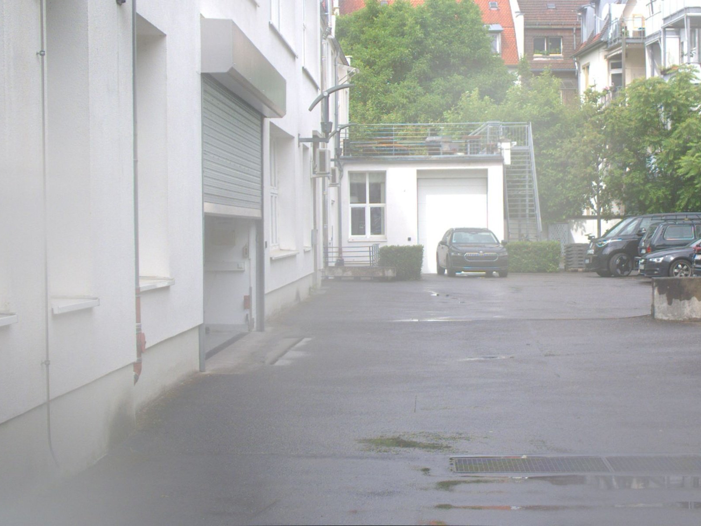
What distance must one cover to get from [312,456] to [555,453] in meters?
1.72

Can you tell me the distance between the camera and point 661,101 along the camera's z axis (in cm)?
5722

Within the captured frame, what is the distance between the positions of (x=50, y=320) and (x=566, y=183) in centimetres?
5433

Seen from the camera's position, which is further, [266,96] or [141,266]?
[266,96]

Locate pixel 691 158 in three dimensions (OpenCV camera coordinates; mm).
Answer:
(12890, -3917, 56734)

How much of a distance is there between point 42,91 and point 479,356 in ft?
35.4

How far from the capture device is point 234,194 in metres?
18.0

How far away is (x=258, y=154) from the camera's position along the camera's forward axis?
20379 mm

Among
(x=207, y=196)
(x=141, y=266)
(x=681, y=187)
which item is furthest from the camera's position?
(x=681, y=187)

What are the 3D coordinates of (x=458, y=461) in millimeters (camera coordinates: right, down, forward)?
(744, 1353, 10316)

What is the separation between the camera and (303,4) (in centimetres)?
2805

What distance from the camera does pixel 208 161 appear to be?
1577 cm

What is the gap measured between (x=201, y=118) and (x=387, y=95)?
2513 inches

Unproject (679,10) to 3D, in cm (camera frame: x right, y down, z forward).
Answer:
(1499, -1142, 6832)

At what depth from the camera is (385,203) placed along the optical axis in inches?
2051

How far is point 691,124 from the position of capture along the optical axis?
56.7 m

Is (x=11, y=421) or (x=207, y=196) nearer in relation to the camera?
(x=11, y=421)

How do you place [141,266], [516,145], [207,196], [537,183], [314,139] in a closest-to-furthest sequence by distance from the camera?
1. [141,266]
2. [207,196]
3. [314,139]
4. [516,145]
5. [537,183]

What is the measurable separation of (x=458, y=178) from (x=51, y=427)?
44.0 metres

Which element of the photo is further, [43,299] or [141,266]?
[141,266]

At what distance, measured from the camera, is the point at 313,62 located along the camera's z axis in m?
29.4

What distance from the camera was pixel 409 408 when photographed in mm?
13011

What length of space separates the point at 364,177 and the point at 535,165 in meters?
12.6
